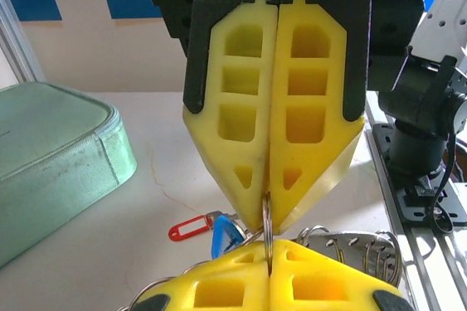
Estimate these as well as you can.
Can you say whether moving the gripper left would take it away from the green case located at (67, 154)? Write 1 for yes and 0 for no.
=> 0
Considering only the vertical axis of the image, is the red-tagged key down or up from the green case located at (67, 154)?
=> down
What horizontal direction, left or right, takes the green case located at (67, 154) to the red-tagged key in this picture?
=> right
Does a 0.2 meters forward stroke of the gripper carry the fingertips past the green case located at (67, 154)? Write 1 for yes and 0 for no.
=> 0
